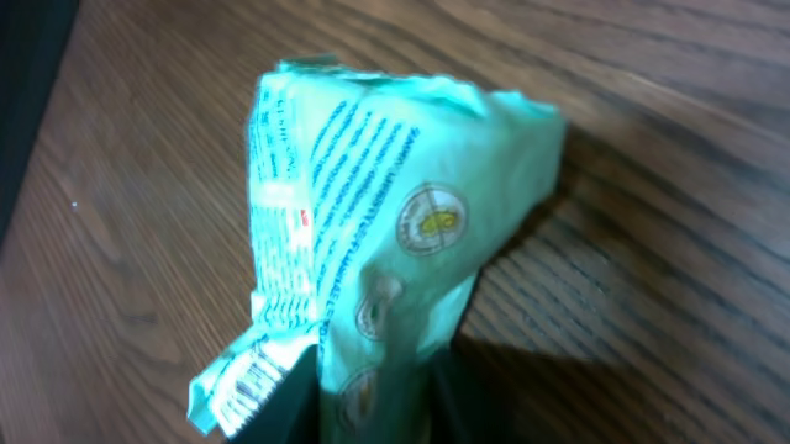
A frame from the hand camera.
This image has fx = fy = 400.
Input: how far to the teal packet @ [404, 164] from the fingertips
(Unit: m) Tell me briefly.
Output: The distance separating the teal packet @ [404, 164] from the fingertips is 0.053 m.
